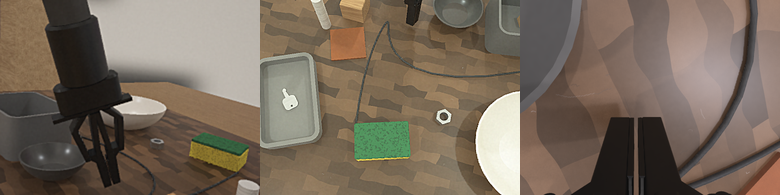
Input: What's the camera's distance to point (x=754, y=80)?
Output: Maybe 16.1 cm.
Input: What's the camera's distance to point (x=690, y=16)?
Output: Maybe 13.5 cm.
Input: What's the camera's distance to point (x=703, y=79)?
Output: Maybe 14.6 cm.
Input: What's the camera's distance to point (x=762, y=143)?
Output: Maybe 17.6 cm.
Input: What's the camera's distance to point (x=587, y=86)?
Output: Maybe 12.2 cm.
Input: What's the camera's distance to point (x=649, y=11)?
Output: Maybe 12.6 cm.
